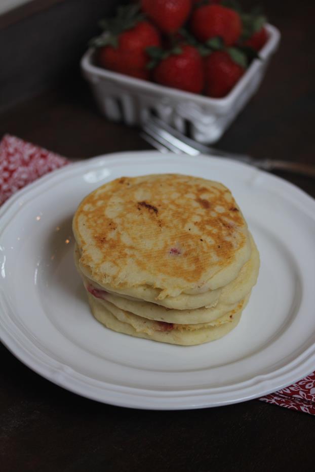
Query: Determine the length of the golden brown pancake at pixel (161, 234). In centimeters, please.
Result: 9.4
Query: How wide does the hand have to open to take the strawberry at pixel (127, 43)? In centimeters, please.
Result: 4.6
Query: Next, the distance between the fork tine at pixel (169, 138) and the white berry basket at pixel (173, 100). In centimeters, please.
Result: 2.8
